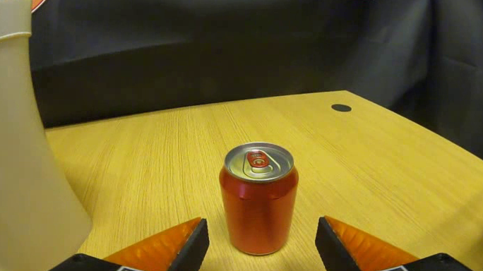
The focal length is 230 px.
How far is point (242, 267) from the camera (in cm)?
17.6
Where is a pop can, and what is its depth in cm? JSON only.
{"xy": [258, 198], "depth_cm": 15.1}
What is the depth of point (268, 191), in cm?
15.1
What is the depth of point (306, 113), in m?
0.515
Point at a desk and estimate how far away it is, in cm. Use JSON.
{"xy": [416, 177], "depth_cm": 29.6}
